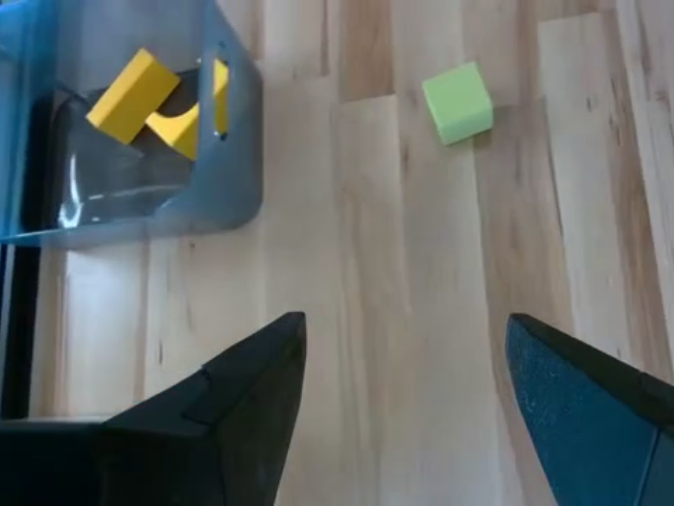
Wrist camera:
Operator: Give me the range from the camera to the light green cube located at (458,103). Report lengths in inches.
Robot: I'd estimate 9.6 inches.
Operator: What depth would a depth sensor at the camera report for the point at (393,281), in inches?
Robot: It's roughly 10.5 inches from the lens.
Operator: What depth would a depth sensor at the camera report for the point at (506,427), in inches?
Robot: Maybe 9.2 inches.
Operator: Given the point at (117,186) and the point at (441,253), return the one farther from the camera.
Robot: The more distant is the point at (117,186).
Operator: Tell me: the point at (560,435) or the point at (142,193), which is nearer the camera?
Robot: The point at (560,435), it seems.
Operator: how far away is the point at (509,422) from the camera in this shot
Report lengths in inches.
Robot: Roughly 9.2 inches.
Operator: What is the Euclidean distance between the point at (560,435) and the light green cube located at (458,103), in inches?
Robot: It's about 7.9 inches.
